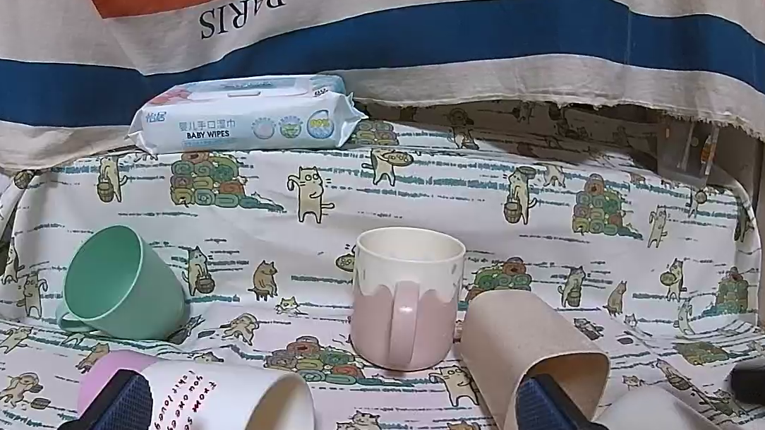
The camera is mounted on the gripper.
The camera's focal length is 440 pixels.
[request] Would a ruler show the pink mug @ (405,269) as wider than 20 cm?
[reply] no
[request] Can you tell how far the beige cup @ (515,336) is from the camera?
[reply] approximately 24.3 cm
